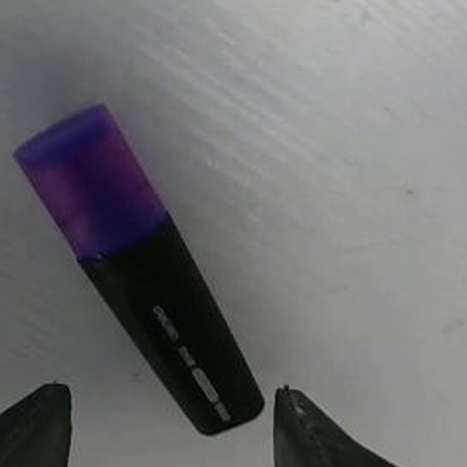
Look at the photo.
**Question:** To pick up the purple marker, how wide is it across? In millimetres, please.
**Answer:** 25

